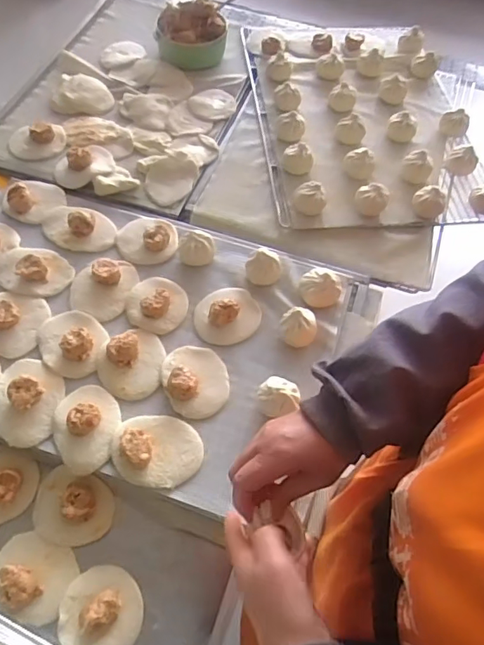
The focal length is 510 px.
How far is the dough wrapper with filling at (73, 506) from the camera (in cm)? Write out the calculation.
Endpoints: (33, 506), (115, 506)
True size ~ 9.9 cm
Apparent size = 115 - 33 = 82 px
Depth = focal length * true size / apparent size = 510 * 9.9 / 82 = 61.6 cm
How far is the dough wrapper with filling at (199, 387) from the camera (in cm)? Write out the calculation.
Endpoints: (195, 346), (195, 420)
True size ~ 9.7 cm
Apparent size = 420 - 346 = 74 px
Depth = focal length * true size / apparent size = 510 * 9.7 / 74 = 66.9 cm
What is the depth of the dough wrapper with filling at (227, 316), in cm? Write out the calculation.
Endpoints: (193, 316), (262, 316)
True size ~ 9.8 cm
Apparent size = 262 - 193 = 69 px
Depth = focal length * true size / apparent size = 510 * 9.8 / 69 = 72.4 cm
